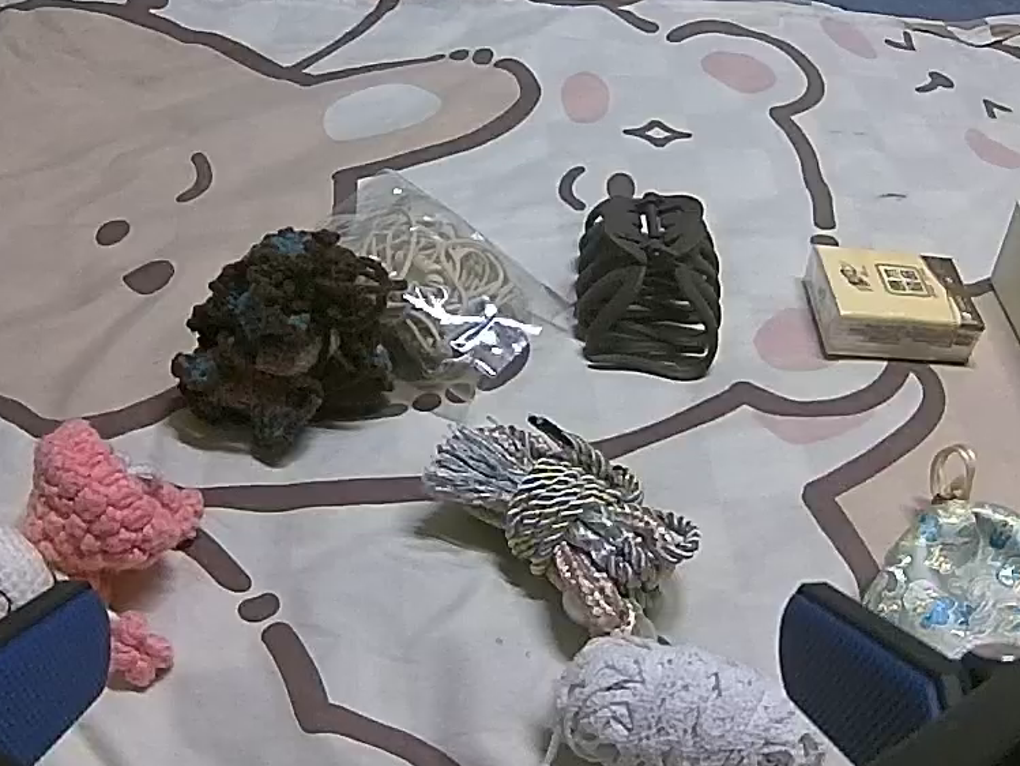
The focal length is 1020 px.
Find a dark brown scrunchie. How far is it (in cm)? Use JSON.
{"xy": [285, 342], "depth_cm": 37.9}
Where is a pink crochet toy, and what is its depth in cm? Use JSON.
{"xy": [51, 540], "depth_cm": 32.5}
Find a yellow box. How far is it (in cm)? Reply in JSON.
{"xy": [891, 304], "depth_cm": 41.8}
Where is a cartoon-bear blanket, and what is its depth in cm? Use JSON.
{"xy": [312, 124], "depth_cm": 55.6}
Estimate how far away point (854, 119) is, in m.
0.564
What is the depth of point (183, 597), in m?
0.349
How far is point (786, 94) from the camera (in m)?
0.576
